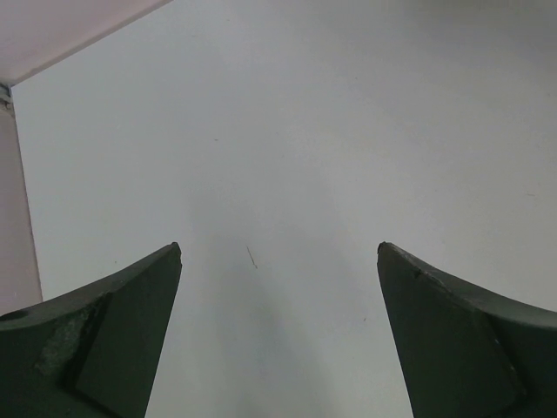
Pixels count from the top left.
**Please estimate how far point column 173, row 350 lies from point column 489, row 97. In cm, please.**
roughly 41.0 centimetres

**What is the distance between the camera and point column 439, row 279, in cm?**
I'd estimate 10.1 centimetres.

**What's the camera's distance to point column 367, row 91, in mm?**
About 373 millimetres.

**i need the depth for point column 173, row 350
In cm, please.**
I'd estimate 33.9 centimetres.

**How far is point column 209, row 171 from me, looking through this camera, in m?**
I'd estimate 0.386 metres.

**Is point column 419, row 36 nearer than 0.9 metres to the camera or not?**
yes

